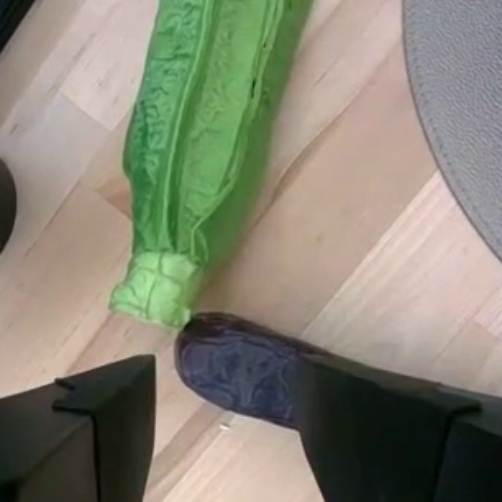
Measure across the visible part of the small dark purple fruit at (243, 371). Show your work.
Physical size ≈ 3.7 cm
Endpoints: (228, 411), (261, 325)
Apparent size = √((261 − 228)² + (411 − 325)²) = 92 px
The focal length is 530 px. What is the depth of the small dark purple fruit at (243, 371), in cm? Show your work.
Distance = focal length × physical size ÷ apparent size = 530 × 3.7 ÷ 92 = 21.3 cm
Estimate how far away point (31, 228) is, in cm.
29.8
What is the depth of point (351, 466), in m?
0.087
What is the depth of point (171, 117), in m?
0.210
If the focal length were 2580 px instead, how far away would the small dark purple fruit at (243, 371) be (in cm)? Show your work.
Distance = focal length × physical size ÷ apparent size = 2580 × 3.7 ÷ 92 = 103.8 cm
